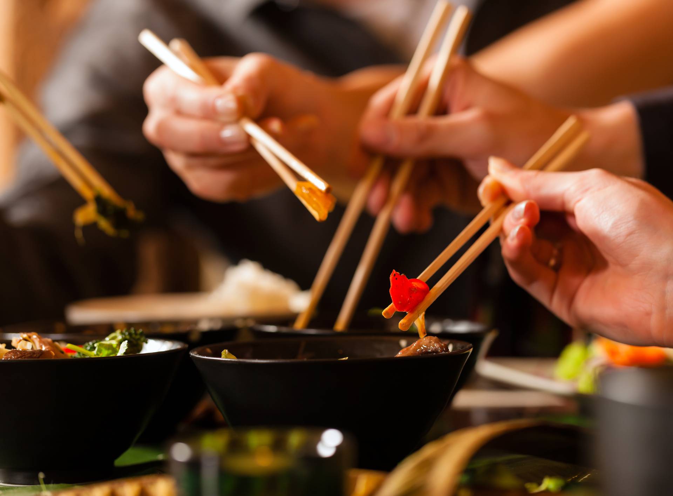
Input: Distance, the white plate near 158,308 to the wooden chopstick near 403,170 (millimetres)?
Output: approx 280 mm
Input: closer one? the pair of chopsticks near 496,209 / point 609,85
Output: The closer one is the pair of chopsticks near 496,209.
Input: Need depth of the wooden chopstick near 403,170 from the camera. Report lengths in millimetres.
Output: Maybe 711 mm.
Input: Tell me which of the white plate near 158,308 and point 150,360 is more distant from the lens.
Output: I think the white plate near 158,308.
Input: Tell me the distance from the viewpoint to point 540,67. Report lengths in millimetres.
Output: Approximately 1036 mm.
